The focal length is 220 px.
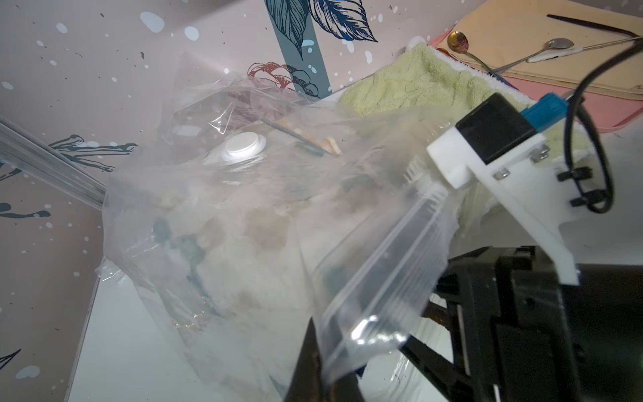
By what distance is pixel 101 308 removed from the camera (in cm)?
39.8

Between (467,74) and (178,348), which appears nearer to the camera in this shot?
(178,348)

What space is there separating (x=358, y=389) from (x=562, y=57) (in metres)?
0.645

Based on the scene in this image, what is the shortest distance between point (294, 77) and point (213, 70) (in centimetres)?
17.9

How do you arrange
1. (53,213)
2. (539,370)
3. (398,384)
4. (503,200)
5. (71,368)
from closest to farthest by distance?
1. (539,370)
2. (503,200)
3. (398,384)
4. (71,368)
5. (53,213)

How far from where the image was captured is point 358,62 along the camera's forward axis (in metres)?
0.572

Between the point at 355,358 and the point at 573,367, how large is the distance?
0.279 ft

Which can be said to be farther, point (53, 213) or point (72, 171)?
point (72, 171)

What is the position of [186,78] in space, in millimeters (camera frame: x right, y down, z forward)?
(-285, -236, 480)

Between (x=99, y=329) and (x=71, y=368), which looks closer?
(x=99, y=329)

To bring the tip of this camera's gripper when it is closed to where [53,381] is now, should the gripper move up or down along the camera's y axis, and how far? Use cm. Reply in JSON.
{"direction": "down", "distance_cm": 24.0}

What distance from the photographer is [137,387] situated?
1.032ft

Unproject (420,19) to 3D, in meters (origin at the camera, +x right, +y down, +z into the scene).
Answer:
(0.245, -0.405, 0.550)

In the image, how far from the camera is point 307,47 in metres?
0.516

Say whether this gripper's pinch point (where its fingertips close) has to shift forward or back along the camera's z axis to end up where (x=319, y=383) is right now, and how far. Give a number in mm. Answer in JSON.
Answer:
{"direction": "back", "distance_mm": 31}

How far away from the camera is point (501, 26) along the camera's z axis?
0.506 meters

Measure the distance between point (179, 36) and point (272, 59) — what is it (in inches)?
7.13

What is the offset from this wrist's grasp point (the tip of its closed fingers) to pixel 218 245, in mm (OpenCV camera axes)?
(-120, 4, 173)

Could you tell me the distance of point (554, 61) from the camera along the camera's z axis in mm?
422

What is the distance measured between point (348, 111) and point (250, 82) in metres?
0.245

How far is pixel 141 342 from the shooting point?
1.138 ft

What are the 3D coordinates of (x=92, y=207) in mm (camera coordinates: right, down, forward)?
(-559, 25, 553)

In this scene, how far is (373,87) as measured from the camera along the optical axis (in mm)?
464

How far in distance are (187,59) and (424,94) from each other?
476mm

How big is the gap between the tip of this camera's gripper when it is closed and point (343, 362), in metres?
0.028

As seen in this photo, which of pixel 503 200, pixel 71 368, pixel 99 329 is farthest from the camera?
pixel 71 368

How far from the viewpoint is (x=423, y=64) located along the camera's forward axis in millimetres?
461
